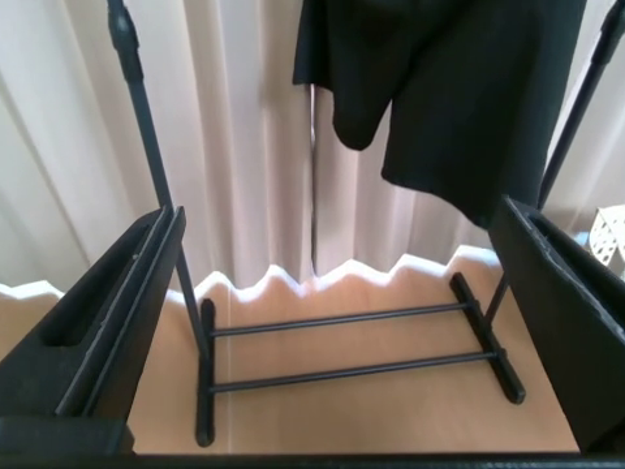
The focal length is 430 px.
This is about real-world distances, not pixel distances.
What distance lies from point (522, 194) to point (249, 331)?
84.1 centimetres

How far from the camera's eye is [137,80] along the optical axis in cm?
59.6

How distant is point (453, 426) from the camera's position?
3.268ft

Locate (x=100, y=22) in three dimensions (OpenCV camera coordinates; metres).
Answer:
(-0.402, -0.403, 0.796)

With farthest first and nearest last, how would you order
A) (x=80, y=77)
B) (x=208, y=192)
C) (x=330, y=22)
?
1. (x=208, y=192)
2. (x=80, y=77)
3. (x=330, y=22)

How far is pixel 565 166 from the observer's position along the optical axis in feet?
3.988

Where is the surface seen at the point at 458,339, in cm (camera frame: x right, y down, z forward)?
(40.5, 29.0, 117.7)

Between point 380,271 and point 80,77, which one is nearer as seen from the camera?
point 80,77

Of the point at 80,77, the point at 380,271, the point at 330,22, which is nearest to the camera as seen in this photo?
the point at 330,22

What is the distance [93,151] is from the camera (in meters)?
0.966

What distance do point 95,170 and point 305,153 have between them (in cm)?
49.9

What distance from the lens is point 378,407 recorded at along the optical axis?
1.031 m

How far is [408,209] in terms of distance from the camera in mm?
1256

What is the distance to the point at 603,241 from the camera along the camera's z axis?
1.015 meters

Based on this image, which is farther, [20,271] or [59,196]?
[20,271]

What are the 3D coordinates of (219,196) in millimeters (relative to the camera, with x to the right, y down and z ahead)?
(-237, -98, 1080)

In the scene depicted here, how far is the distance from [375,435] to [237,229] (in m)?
0.605

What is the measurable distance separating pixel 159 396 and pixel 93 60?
781mm

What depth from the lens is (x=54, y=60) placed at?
826mm

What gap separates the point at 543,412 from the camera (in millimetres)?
1020

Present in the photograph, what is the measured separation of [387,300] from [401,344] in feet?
0.519

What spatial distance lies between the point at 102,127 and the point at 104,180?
0.141m

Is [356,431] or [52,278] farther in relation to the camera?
[52,278]
